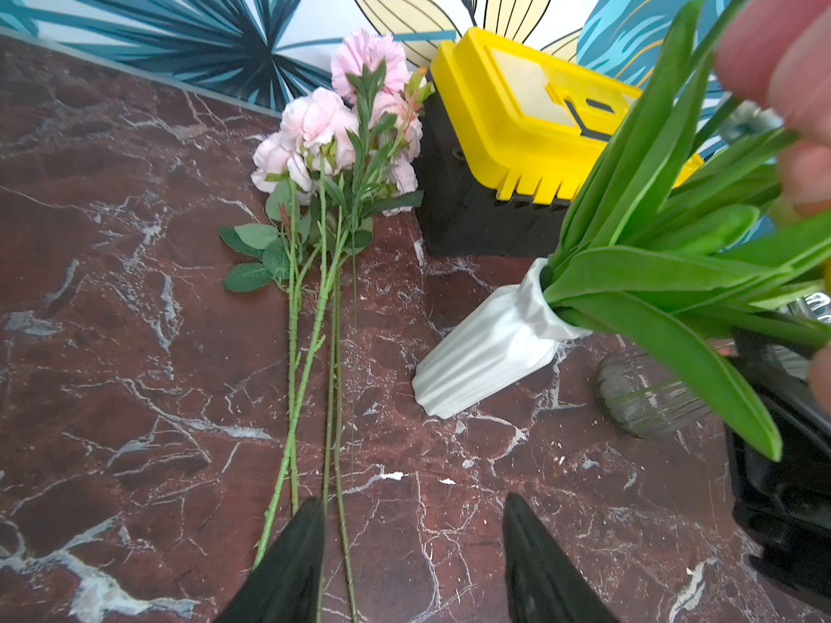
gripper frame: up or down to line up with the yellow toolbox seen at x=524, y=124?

up

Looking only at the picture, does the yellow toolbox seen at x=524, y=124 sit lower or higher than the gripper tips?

higher

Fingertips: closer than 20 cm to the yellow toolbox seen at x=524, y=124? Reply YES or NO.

NO

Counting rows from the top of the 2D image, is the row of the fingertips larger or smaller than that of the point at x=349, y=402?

larger

